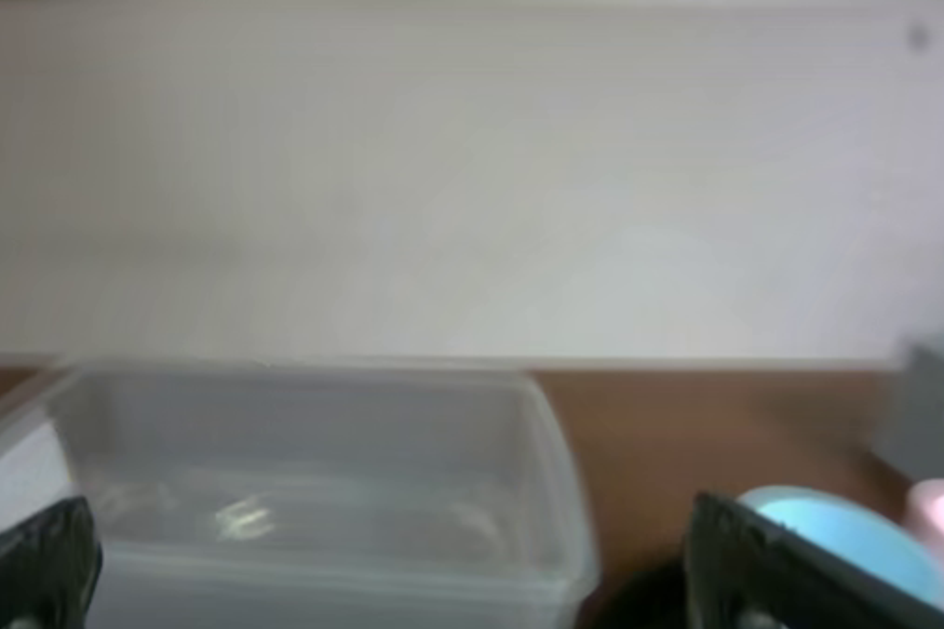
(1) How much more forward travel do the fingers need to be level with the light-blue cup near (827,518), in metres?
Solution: Approx. 0.150 metres
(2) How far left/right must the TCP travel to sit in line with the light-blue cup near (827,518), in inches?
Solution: Right by 8.4 inches
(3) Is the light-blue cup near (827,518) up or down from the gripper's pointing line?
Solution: Down
